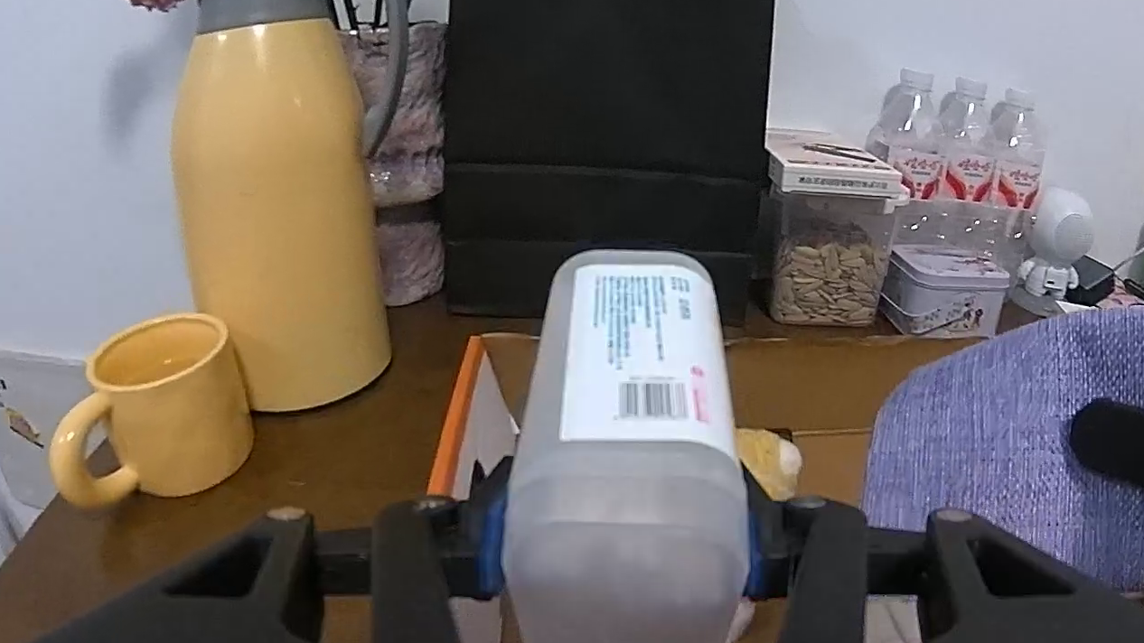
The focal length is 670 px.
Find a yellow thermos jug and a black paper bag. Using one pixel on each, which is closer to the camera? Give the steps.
Yellow thermos jug: pixel (276, 212), depth ≈ 36.1 cm
Black paper bag: pixel (609, 112), depth ≈ 50.1 cm
Comparison: 36.1 < 50.1
Closer: yellow thermos jug
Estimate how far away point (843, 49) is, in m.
0.580
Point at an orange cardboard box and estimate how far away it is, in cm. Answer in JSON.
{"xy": [457, 430], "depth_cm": 28.7}
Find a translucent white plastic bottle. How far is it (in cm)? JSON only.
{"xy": [631, 384], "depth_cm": 11.9}
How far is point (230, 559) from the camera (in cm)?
8.3
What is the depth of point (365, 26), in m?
0.462
